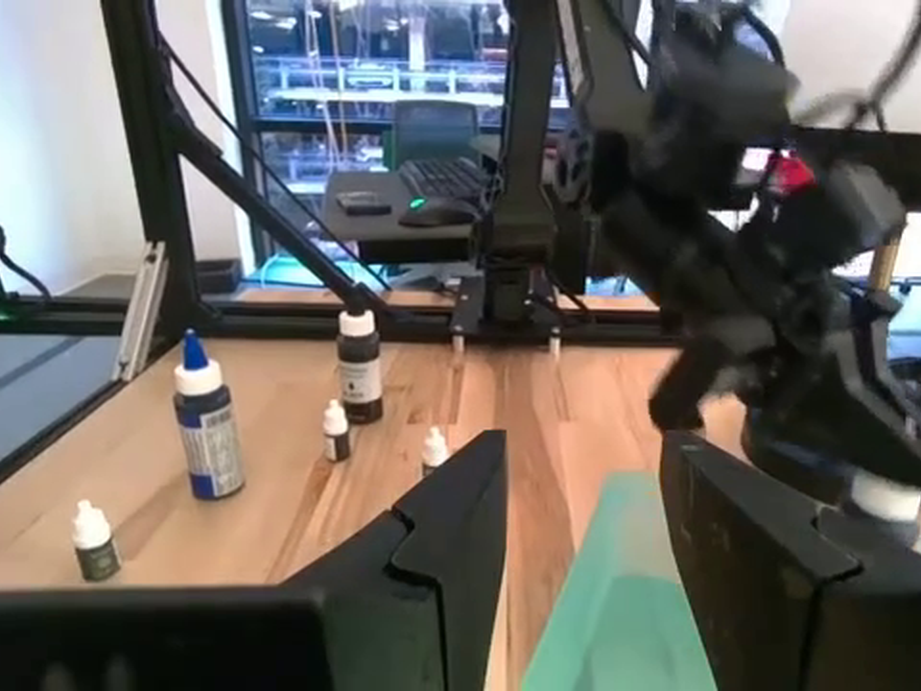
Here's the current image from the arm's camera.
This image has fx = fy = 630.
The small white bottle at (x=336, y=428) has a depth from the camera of 19 in.
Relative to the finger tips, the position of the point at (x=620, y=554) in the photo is lower.
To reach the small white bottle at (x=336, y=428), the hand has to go left.
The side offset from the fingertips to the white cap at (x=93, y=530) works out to 10 in left.
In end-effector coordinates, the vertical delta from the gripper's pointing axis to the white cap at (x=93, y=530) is 7 in down.
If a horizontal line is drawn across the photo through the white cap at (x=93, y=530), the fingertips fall above it.
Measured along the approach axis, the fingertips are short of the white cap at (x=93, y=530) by 8 in.
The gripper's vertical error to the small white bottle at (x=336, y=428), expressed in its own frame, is 7 in down.
